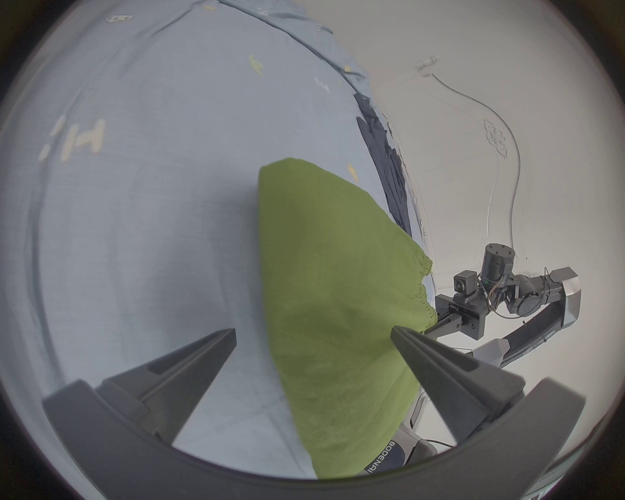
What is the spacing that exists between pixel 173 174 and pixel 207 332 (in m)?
0.10

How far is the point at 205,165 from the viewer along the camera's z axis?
9.8 cm

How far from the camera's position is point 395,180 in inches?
20.03

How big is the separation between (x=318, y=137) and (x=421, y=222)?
0.76 m

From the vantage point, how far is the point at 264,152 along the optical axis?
0.14m

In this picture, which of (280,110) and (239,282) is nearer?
(239,282)

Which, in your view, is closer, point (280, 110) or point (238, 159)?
point (238, 159)

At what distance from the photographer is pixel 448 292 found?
0.70 meters

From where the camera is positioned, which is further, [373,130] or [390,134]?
[390,134]

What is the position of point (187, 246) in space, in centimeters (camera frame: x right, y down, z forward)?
(-7.4, -0.2, 8.4)

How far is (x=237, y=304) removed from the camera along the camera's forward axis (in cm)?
10.1

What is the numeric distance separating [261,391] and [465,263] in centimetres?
94.7

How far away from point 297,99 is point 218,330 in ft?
0.97

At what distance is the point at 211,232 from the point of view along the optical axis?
9.7 cm

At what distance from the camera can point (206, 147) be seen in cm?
9.9

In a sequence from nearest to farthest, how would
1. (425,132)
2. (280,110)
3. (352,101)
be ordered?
1. (280,110)
2. (352,101)
3. (425,132)

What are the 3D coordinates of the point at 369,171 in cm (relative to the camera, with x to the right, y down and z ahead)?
(12.9, -17.9, 34.9)

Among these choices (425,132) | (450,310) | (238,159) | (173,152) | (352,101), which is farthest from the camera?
(425,132)

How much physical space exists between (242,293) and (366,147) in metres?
0.44

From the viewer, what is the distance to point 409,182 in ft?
2.56

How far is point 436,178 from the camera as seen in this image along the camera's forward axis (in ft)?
2.31

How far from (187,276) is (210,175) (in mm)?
70

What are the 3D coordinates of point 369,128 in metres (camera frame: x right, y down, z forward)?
(0.178, -0.380, 0.440)
